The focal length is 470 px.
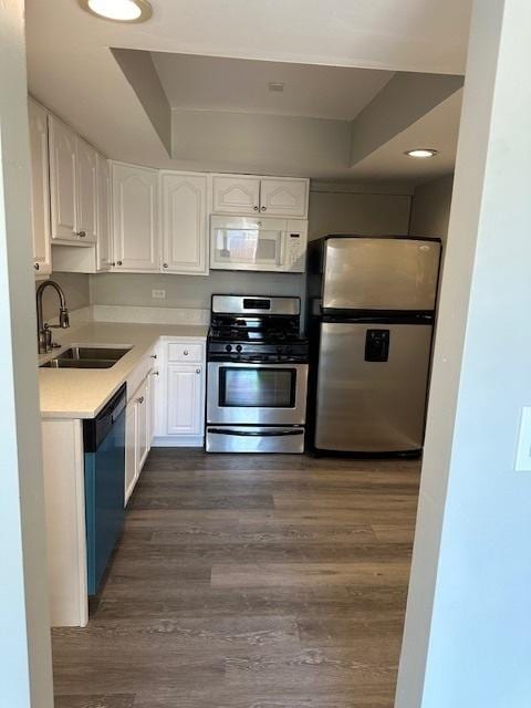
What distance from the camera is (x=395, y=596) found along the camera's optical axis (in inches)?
84.0

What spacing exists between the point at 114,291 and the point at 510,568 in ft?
12.3

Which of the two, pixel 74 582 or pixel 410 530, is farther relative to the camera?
pixel 410 530

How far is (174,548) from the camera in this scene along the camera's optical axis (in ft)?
7.93

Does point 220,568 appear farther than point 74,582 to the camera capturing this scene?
Yes

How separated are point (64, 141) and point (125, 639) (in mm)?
2367

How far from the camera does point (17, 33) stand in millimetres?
780

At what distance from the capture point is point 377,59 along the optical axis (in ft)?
5.19

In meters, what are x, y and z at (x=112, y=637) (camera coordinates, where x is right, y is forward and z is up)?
(-0.60, 1.83, -1.11)

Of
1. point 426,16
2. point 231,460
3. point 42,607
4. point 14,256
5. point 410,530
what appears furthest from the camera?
point 231,460

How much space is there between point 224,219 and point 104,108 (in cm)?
152

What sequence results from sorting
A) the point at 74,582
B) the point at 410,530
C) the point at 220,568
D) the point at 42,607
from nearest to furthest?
the point at 42,607 → the point at 74,582 → the point at 220,568 → the point at 410,530

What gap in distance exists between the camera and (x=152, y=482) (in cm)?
312

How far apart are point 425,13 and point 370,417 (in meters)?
2.79

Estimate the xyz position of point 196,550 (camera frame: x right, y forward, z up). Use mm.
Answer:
(-357, 2410, -1013)

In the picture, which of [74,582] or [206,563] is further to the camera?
[206,563]

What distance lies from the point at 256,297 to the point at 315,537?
211cm

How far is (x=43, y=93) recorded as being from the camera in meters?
2.03

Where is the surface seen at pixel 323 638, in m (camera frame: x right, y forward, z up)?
(0.23, 1.87, -1.14)

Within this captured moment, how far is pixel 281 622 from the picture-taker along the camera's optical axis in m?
1.95

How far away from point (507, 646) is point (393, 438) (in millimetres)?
2788

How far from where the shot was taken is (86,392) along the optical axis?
6.45 ft

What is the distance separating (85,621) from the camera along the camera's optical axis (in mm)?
1891
